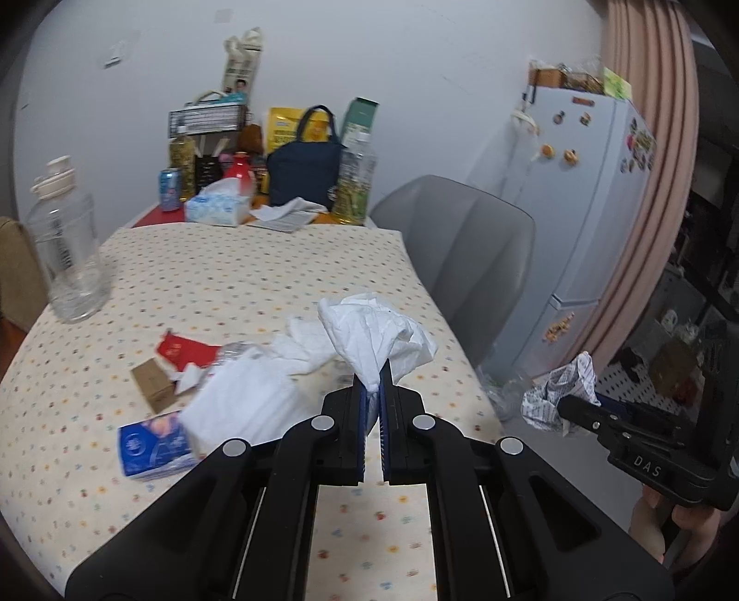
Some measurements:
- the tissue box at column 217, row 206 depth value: 53.0 centimeters.
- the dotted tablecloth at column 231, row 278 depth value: 40.9 centimeters.
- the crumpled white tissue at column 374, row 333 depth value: 11.7 centimeters.
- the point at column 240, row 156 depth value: 62.3 centimeters.
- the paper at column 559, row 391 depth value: 17.0 centimeters.
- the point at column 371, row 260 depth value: 54.9 centimeters.
